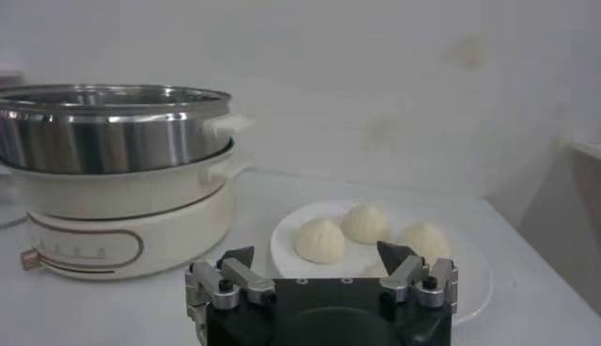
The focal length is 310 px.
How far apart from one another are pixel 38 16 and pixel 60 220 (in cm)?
72.6

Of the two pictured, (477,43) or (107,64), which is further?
(107,64)

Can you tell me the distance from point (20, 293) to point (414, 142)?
0.727 meters

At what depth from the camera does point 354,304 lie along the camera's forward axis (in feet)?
0.463

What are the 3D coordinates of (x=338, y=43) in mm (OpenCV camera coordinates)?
(80, -302, 692)

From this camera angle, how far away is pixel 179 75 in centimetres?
77.5

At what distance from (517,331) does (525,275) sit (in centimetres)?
13.3

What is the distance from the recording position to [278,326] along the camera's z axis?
12.8cm

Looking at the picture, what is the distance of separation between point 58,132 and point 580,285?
1.062 meters

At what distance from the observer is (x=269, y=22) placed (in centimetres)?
70.7

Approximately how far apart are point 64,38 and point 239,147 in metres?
0.531

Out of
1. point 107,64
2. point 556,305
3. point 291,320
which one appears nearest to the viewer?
point 291,320

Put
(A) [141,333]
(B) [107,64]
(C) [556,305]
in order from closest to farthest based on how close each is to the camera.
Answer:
(A) [141,333] < (C) [556,305] < (B) [107,64]

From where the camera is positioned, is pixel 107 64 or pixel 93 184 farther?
pixel 107 64

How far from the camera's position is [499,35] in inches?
24.70

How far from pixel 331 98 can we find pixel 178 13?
41.8cm

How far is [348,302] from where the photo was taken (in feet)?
0.468

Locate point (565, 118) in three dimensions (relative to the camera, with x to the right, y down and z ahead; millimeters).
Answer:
(552, -125, 643)

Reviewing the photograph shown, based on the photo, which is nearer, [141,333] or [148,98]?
[141,333]

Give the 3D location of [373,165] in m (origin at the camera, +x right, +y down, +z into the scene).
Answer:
(0.170, -0.031, 0.751)

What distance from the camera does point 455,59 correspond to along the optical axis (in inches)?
25.76

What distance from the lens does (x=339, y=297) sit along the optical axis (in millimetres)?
146

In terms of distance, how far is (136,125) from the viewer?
1.087ft
